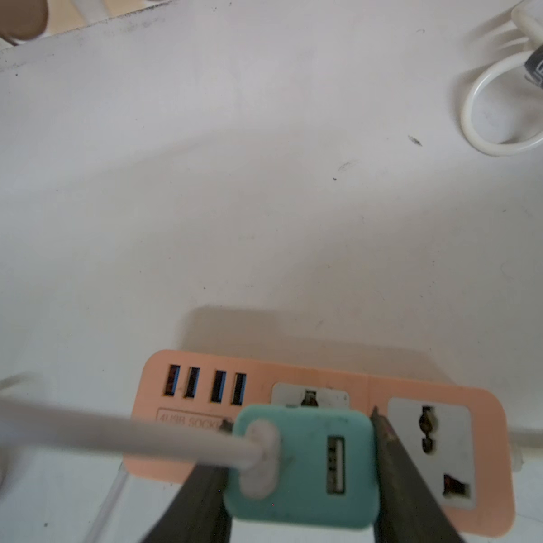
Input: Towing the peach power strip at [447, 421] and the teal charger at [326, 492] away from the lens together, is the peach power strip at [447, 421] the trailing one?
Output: no
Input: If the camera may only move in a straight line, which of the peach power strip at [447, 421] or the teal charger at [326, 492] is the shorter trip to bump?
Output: the teal charger
